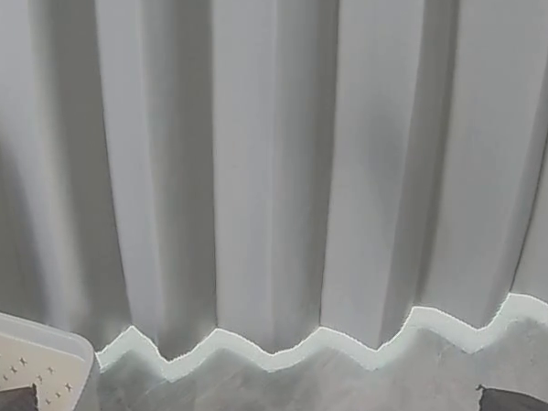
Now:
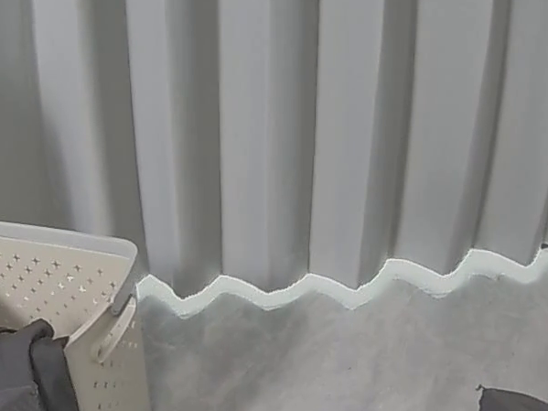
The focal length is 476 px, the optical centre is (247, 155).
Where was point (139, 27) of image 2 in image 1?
[111, 34]
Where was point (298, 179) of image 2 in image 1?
[311, 223]
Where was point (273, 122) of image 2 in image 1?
[280, 154]
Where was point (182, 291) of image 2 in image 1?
[168, 353]
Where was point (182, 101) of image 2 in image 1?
[165, 128]
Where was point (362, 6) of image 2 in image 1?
[395, 8]
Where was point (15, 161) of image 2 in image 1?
out of view
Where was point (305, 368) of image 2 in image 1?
out of view
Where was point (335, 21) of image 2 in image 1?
[359, 26]
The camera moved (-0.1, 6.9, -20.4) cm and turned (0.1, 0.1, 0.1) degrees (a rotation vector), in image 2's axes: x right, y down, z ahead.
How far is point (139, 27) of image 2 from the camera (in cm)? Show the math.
Match in image 1: (111, 34)
Lens distortion: too large to triangulate
Depth by eye ≈ 94.5 cm
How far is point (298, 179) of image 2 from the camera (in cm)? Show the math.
Match in image 1: (311, 223)
Lens distortion: small
Corrected for the turn = (311, 223) rotated by (-0.1, -0.1, -0.1) degrees = (310, 224)
Disparity in y = 224 - 179 = 45 px
Pixels from centre = 224 - 155 = 69 px
Depth = (focal length * move down - pixels from centre * move ahead) / disparity = (476 * 6.9 - 69 * (-20.4)) / 45 = (3284.4 - (-1407.6)) / 45 = 4692 / 45 = 104.3 cm
